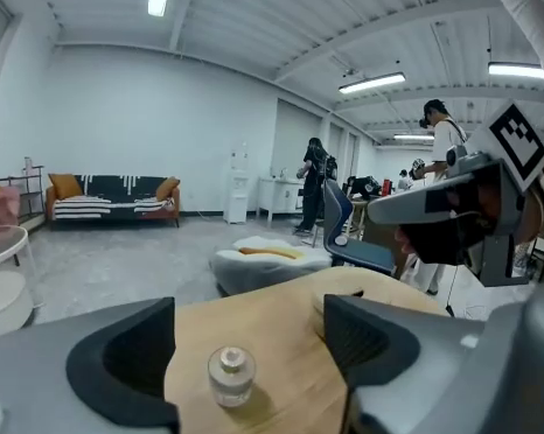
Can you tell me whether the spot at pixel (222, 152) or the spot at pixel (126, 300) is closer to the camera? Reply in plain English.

Out of the spot at pixel (222, 152) and the spot at pixel (126, 300), closest to the camera is the spot at pixel (126, 300).

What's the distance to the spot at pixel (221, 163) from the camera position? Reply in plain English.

The estimated depth of the spot at pixel (221, 163) from the camera is 3.00 m.

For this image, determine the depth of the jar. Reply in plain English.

The jar appears at a camera distance of 0.18 m.

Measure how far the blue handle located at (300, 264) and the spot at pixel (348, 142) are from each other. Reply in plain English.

I can't answer that: there isn't a blue handle in the photo.

